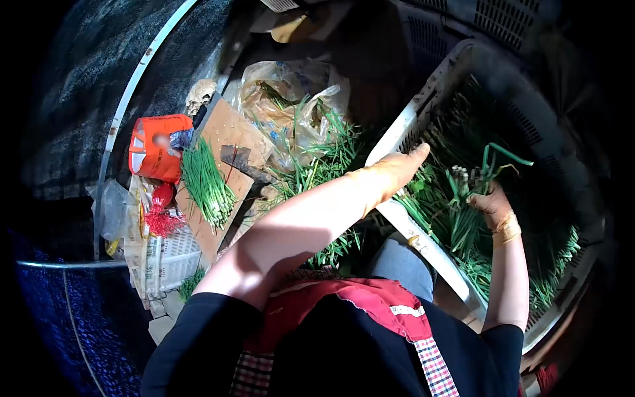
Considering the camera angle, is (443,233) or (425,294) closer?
(425,294)

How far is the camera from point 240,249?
0.198 metres

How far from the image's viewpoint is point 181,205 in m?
0.812

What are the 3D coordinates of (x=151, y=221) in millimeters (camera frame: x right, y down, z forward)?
(-707, 123, 646)

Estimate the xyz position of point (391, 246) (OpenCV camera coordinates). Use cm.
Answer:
(14.1, 10.3, 36.2)

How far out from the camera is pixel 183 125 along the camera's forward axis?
759 mm

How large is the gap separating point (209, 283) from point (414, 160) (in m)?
0.308

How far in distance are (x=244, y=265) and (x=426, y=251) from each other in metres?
0.292

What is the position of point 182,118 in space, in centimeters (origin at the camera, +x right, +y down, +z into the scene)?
(-63.4, -34.8, 75.8)

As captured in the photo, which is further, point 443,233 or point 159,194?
point 159,194

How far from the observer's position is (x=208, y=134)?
71.2cm

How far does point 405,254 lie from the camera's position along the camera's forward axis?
1.101 ft

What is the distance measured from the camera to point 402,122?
0.329 metres

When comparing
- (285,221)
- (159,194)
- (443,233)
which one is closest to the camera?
(285,221)

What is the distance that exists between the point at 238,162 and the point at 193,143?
41.6 cm

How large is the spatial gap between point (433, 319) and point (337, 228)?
6.58 inches

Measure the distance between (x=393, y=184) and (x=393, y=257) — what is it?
16.0 cm

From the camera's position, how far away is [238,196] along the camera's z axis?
617mm

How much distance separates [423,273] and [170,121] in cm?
103.4

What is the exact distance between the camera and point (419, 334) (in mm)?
155

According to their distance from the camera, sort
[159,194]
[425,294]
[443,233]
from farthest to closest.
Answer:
1. [159,194]
2. [443,233]
3. [425,294]

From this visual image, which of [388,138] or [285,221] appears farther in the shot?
[388,138]

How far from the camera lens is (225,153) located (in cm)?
65.2
